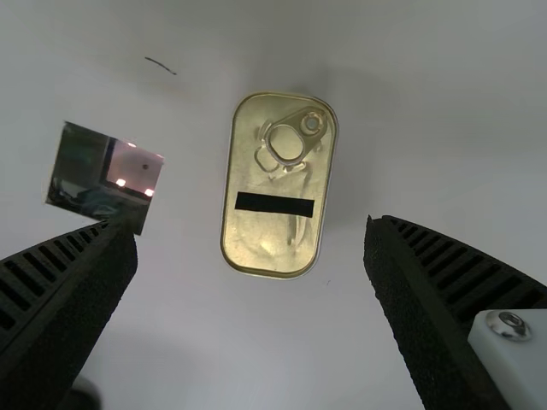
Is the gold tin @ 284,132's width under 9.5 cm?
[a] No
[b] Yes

b

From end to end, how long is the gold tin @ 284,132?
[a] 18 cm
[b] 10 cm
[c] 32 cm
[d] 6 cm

b

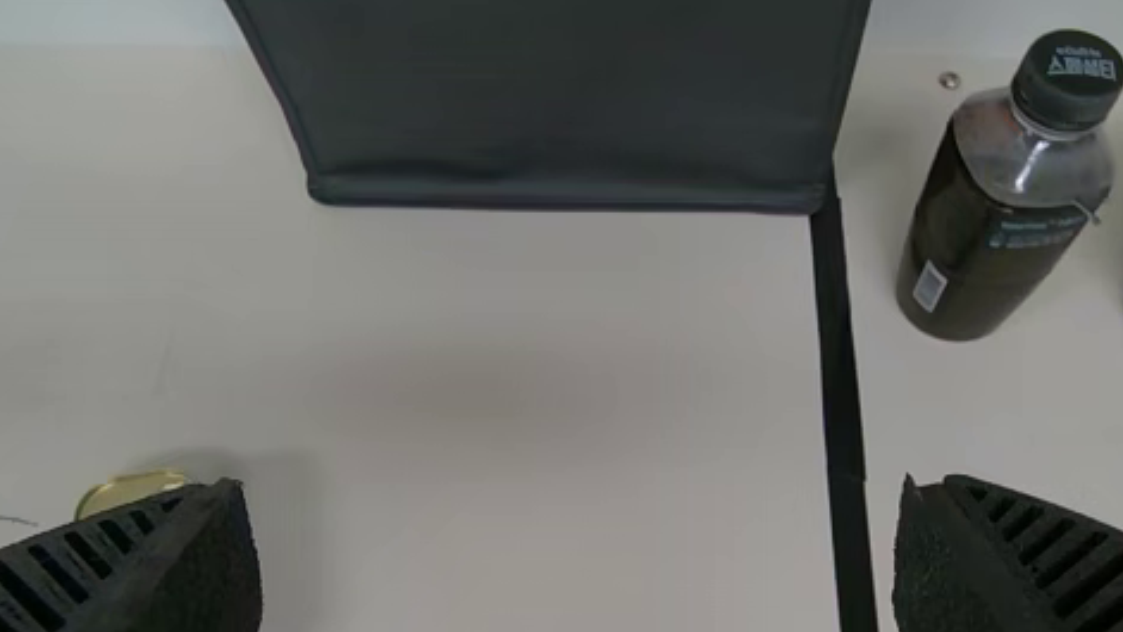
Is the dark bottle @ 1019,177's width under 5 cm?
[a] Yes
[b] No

b

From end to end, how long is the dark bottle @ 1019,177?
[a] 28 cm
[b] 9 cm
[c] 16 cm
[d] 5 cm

c

